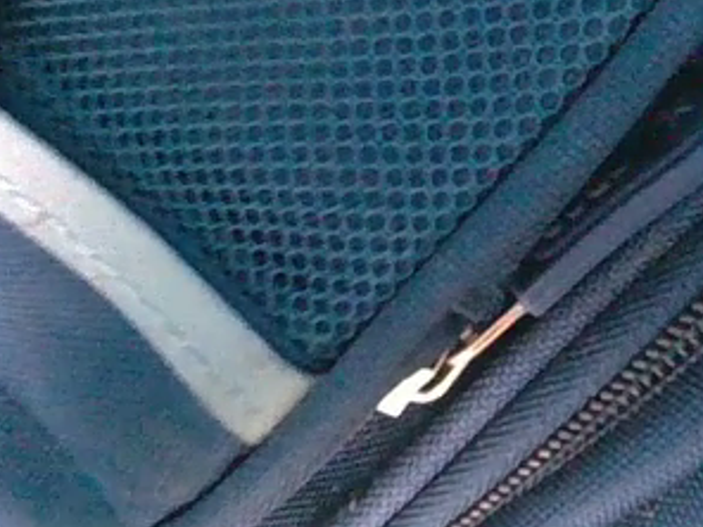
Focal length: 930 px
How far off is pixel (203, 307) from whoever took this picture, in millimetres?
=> 92 millimetres or so.
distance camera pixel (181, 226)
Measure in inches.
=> 3.7 inches from the camera.
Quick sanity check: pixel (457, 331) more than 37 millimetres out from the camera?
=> yes
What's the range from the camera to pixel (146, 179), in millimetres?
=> Around 94 millimetres.
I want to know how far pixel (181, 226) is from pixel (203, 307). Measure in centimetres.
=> Roughly 0.8 centimetres.
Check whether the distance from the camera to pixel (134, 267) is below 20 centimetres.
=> yes
